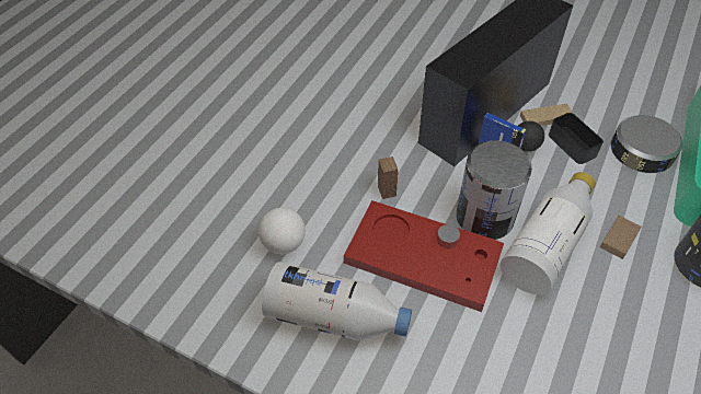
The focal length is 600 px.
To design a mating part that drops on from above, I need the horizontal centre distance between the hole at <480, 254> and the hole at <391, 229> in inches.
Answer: 4.4
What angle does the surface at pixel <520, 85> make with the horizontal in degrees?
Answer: 90
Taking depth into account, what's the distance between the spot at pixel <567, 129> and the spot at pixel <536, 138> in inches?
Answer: 3.3
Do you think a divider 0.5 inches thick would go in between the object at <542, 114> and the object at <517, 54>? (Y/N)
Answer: N
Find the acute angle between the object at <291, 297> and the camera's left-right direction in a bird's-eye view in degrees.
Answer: 16
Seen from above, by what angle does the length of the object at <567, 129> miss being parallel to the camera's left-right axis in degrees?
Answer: 61
